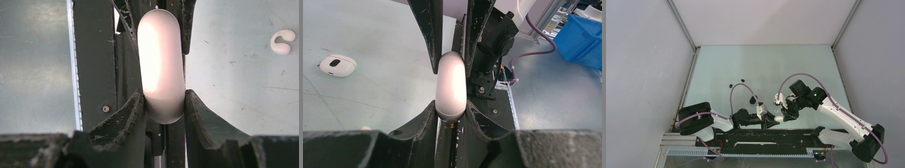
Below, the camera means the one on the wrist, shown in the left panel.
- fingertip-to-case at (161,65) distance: 32 mm
